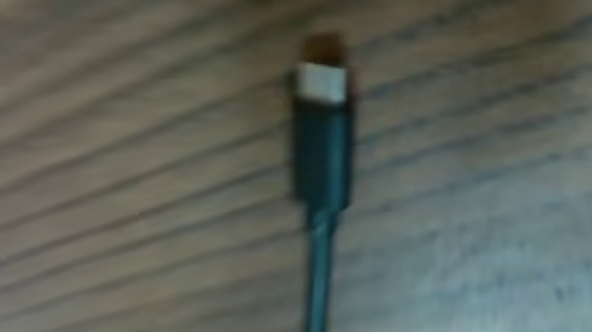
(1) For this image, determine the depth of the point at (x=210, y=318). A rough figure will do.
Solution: about 16 centimeters
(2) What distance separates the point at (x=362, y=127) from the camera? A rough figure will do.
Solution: about 13 centimeters
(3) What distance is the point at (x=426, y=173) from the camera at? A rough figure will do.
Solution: about 13 centimeters
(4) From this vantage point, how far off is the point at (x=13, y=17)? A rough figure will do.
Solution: about 14 centimeters
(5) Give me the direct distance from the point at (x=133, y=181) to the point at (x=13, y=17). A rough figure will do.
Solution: about 4 centimeters
